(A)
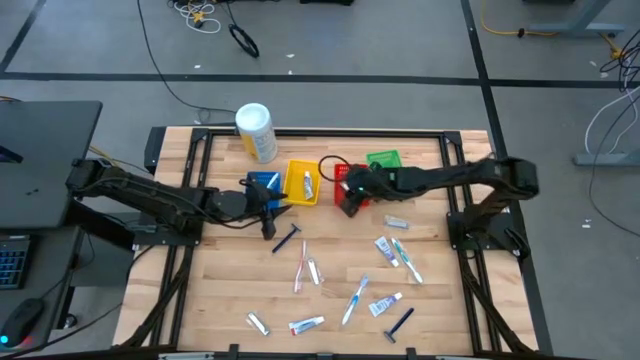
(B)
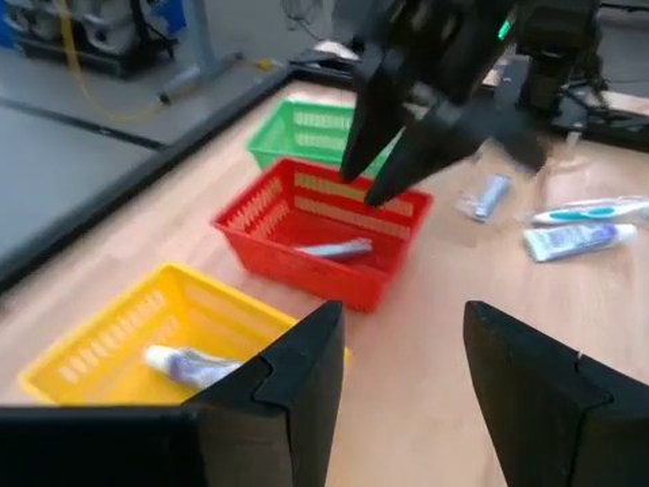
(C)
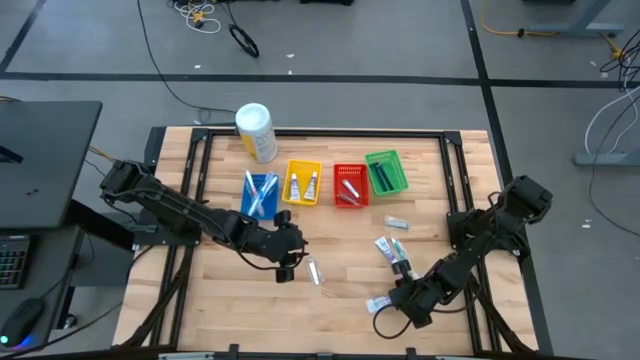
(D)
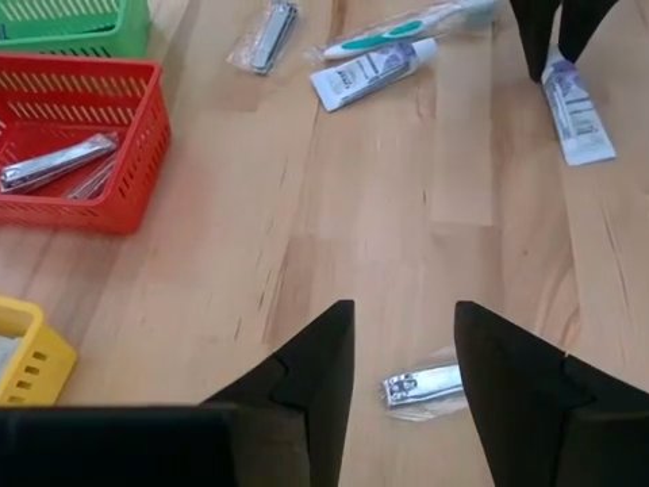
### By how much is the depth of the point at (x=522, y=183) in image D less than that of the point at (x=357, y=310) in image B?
2.2 inches

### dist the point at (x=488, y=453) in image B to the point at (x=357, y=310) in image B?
5.5 inches

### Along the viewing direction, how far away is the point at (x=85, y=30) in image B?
107.8 inches

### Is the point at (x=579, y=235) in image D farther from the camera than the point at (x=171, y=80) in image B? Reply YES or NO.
NO

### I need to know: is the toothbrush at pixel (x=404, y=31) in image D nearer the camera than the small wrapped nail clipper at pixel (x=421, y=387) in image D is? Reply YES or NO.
NO

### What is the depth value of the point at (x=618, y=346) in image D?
9.4 inches

